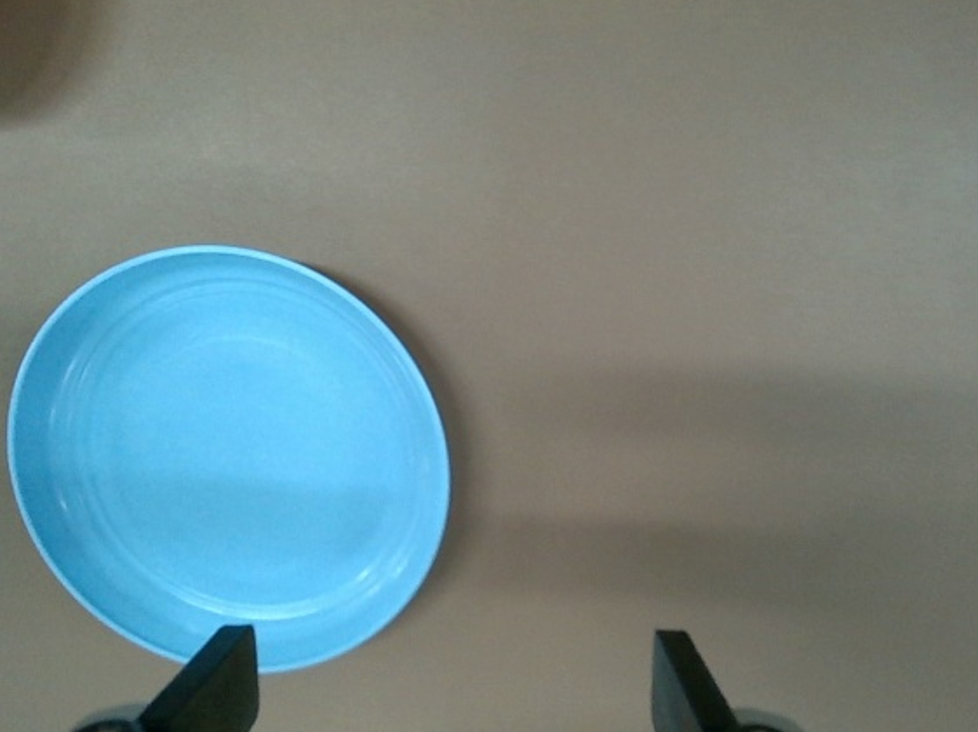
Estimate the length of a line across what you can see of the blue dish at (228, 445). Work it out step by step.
Physical span ≈ 19.8 cm
Edges: (9, 429), (447, 483)
Apparent span = √((447 - 9)² + (483 - 429)²) = 441 px
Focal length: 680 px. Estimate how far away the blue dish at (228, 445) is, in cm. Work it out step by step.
Distance = focal length · physical span / apparent span = 680 · 19.8 / 441 = 30.5 cm
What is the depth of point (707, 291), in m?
0.296
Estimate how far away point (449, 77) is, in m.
0.282
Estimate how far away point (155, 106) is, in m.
0.289
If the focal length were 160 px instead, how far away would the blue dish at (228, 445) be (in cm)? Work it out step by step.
Distance = focal length · physical span / apparent span = 160 · 19.8 / 441 = 7.2 cm
